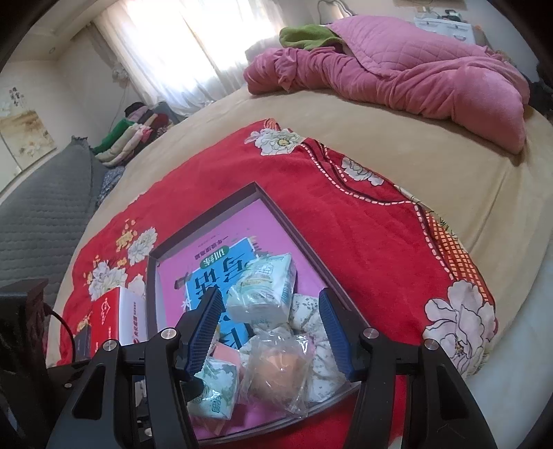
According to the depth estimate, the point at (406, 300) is 15.8 cm from the camera.
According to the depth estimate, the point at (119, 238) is 51.0 cm from the camera.
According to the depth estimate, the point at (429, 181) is 23.3 cm from the camera.
